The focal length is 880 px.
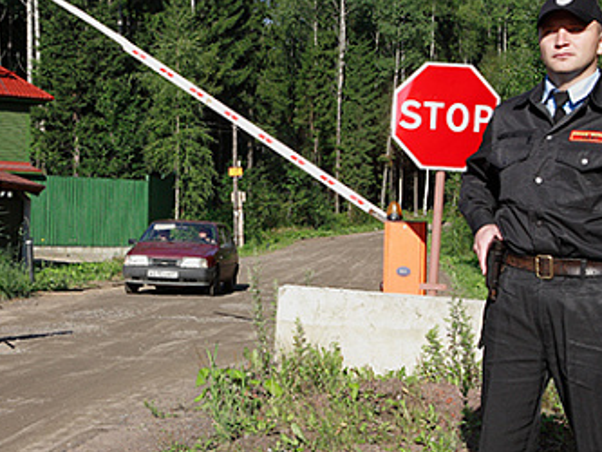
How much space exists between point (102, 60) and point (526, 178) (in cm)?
4024

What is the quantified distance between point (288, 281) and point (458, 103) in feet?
41.9

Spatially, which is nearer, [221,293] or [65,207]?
[221,293]

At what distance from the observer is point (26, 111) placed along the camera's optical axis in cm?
2975

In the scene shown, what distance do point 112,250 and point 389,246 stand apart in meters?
26.7

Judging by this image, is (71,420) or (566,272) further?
(71,420)

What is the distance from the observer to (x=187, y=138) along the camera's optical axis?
36.2m

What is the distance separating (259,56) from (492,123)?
46047 millimetres

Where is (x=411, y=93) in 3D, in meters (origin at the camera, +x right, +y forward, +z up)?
(0.85, 6.98, 1.03)

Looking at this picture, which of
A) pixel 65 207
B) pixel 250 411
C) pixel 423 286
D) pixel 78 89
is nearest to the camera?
pixel 250 411

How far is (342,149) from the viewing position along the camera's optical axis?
61.3 metres

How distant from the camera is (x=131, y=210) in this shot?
33979 millimetres

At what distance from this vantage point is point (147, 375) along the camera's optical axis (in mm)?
7901

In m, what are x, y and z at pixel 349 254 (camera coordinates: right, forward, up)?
(1.70, 31.42, -0.99)

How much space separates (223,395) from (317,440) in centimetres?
86

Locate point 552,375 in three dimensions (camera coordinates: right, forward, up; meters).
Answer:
(0.94, 3.41, -0.56)

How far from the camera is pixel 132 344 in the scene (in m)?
9.84

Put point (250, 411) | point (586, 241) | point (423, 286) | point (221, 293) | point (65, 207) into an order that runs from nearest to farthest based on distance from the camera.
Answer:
point (586, 241), point (250, 411), point (423, 286), point (221, 293), point (65, 207)

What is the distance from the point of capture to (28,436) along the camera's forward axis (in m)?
5.54

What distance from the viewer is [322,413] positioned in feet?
17.7

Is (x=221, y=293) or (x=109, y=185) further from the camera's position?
(x=109, y=185)

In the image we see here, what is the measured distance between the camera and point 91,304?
14.2 metres

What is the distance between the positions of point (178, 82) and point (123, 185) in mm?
24378
